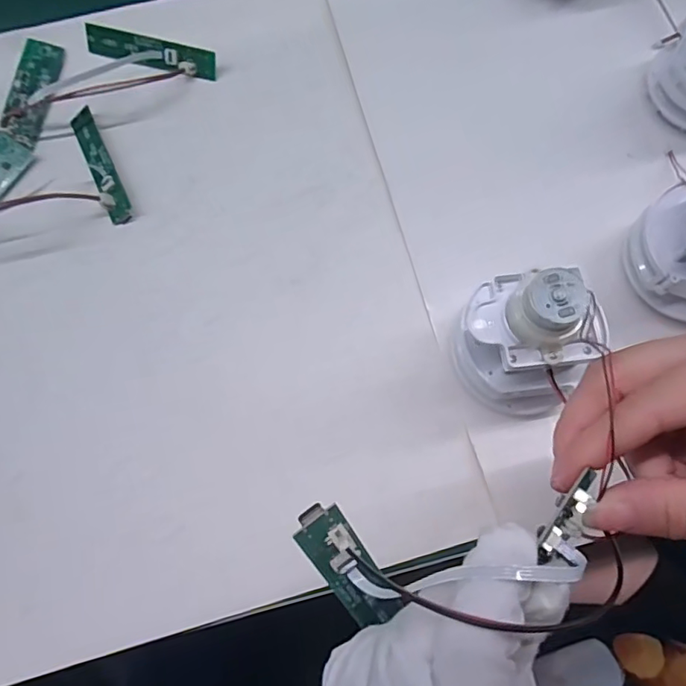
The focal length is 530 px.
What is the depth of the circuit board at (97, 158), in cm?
32.2
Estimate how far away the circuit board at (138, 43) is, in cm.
34.3
